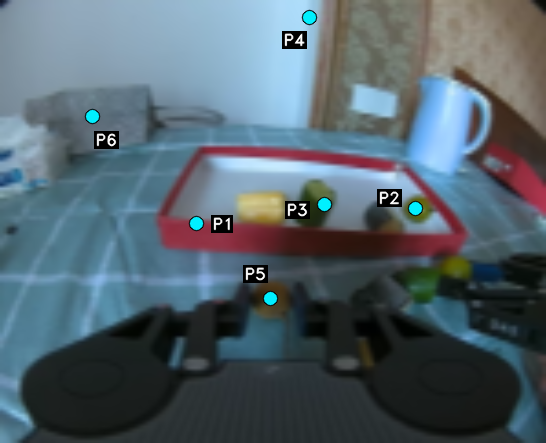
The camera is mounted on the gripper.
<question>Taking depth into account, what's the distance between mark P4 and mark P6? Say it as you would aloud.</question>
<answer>six hundred forty-seven millimetres</answer>
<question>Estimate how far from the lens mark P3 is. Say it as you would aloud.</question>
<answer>two hundred forty-two millimetres</answer>
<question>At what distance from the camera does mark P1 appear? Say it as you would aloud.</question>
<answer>one hundred ninety-five millimetres</answer>
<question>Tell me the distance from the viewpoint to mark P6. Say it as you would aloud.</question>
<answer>three hundred sixty-one millimetres</answer>
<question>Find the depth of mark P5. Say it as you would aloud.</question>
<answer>one hundred thirty-seven millimetres</answer>
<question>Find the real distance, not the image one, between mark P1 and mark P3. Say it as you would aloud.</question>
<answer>one hundred twenty-one millimetres</answer>
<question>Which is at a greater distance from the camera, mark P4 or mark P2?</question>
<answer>mark P4</answer>
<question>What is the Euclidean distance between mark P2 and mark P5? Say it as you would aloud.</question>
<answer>two hundred thirty-three millimetres</answer>
